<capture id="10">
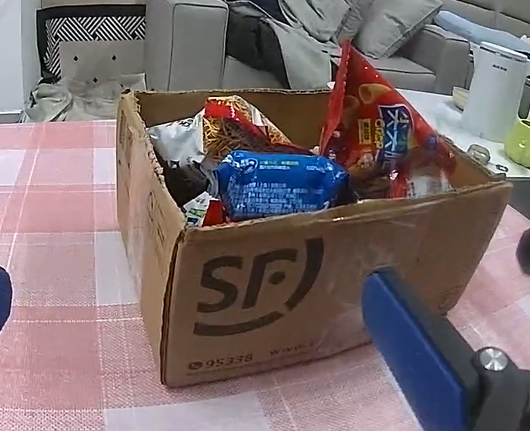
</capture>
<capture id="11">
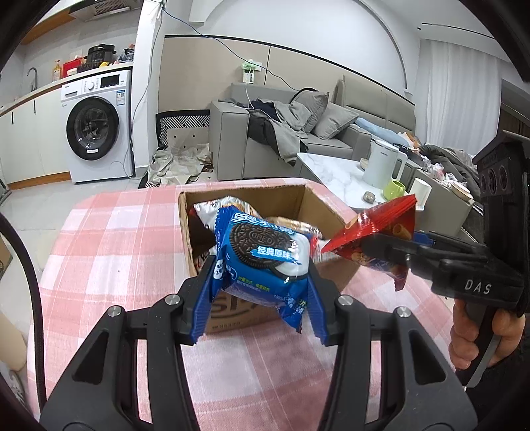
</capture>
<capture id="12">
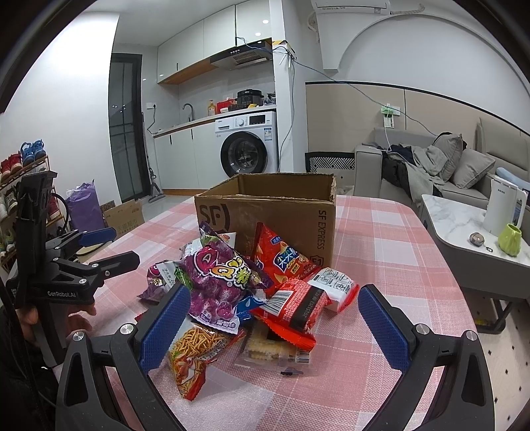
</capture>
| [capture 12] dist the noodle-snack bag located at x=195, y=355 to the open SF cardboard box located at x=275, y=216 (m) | 0.18 |
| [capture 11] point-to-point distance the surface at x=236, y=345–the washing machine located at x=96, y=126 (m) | 2.06 |
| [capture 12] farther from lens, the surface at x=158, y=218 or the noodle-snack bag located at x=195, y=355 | surface at x=158, y=218 |
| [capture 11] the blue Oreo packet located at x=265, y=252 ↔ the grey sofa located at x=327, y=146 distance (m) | 1.93 |
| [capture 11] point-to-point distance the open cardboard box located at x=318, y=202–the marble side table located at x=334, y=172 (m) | 0.91 |
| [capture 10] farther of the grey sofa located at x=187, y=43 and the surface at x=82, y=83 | surface at x=82, y=83 |
